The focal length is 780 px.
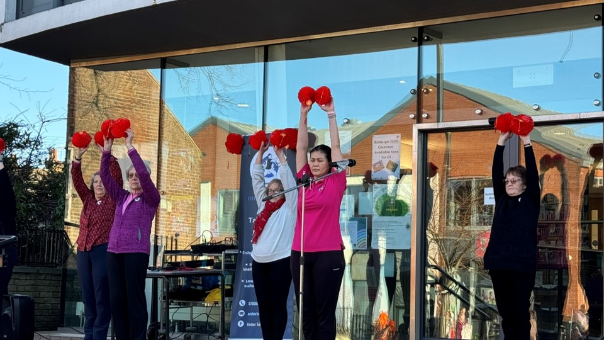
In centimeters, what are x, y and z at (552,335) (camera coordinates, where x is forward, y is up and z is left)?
(757, -161, -244)

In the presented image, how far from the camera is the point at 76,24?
357 inches

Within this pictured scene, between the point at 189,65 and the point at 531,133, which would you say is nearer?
the point at 531,133

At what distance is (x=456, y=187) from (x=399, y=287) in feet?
3.99

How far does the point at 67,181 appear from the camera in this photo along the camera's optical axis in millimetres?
10789

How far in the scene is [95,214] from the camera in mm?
7910

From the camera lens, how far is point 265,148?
7.22 m

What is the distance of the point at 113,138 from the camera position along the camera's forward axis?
7.29m

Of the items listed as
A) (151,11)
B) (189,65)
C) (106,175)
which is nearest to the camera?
(106,175)

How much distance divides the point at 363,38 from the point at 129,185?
128 inches

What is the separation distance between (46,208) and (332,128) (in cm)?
959

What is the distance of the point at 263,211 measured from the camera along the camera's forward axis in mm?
6922

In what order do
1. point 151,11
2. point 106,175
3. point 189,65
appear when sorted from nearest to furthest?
point 106,175, point 151,11, point 189,65

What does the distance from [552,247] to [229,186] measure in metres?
3.86

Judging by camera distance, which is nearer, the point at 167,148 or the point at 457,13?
the point at 457,13

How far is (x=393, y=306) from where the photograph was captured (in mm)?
8297

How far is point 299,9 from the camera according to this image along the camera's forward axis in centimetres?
821

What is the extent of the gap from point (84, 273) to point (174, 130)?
8.76 feet

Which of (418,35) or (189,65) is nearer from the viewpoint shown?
(418,35)

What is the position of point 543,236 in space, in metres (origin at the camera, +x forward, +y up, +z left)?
(7.67, -0.65, -2.39)

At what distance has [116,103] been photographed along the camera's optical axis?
1049 cm

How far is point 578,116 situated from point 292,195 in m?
2.94

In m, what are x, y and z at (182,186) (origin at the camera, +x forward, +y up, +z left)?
(9.84, -0.20, 1.51)
